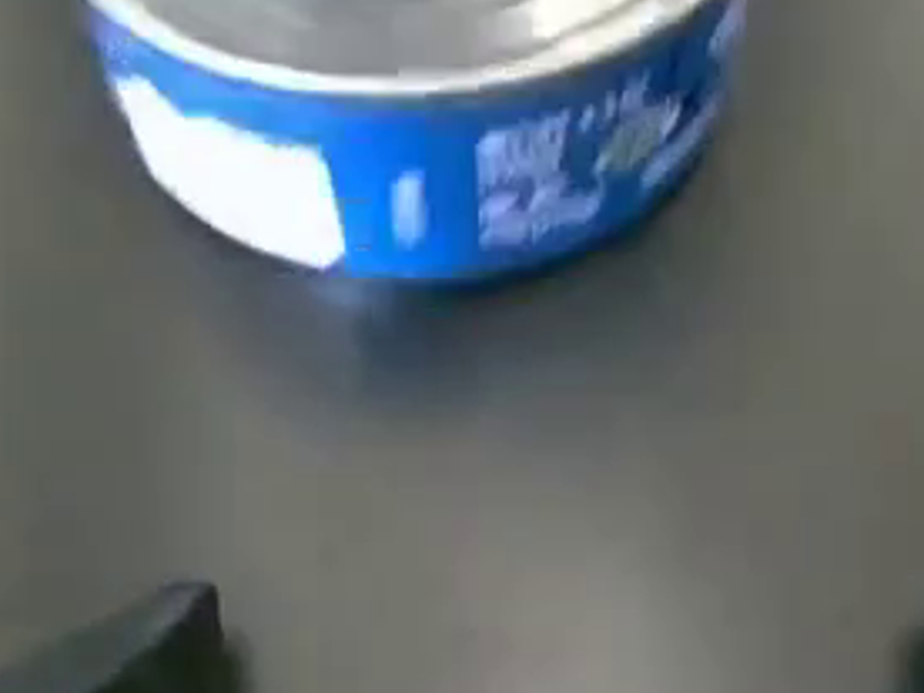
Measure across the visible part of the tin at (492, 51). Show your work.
Actual size ≈ 7.2 cm
Edges: (98, 51), (731, 51)
Size in the image = 731 − 98 = 633 px
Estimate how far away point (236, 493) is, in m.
0.121
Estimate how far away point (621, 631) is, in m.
0.113
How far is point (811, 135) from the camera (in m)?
0.146
